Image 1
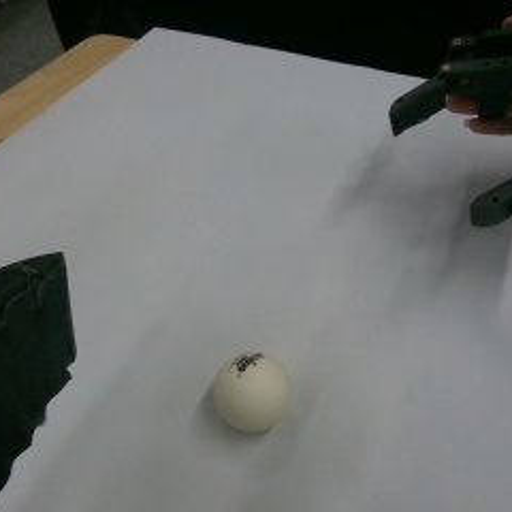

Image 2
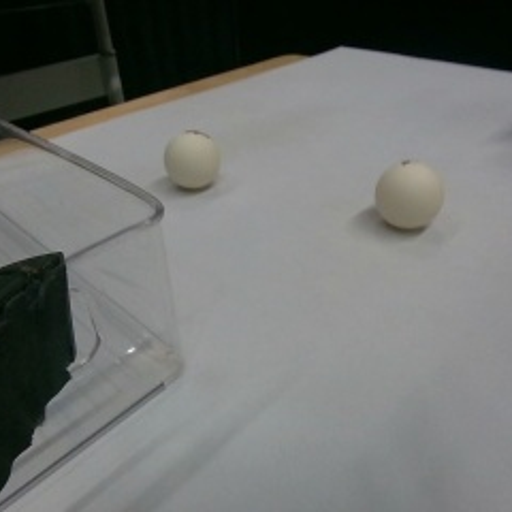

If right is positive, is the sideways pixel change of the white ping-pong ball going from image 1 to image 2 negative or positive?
positive
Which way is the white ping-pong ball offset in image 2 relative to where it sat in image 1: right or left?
right
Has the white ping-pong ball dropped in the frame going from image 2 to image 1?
yes
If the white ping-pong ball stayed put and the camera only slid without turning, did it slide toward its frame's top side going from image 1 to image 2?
no
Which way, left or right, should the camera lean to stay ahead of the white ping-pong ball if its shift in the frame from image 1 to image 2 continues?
right
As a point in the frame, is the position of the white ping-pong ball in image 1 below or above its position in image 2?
below
